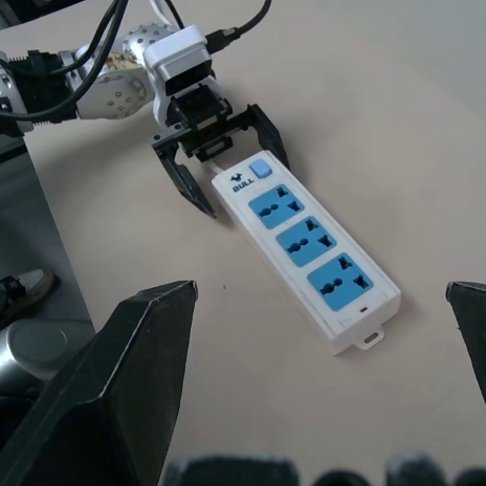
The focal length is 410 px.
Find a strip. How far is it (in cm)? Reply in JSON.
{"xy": [306, 246], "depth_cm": 28.8}
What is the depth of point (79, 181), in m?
0.40
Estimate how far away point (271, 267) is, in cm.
29.1
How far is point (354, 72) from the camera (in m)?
0.45
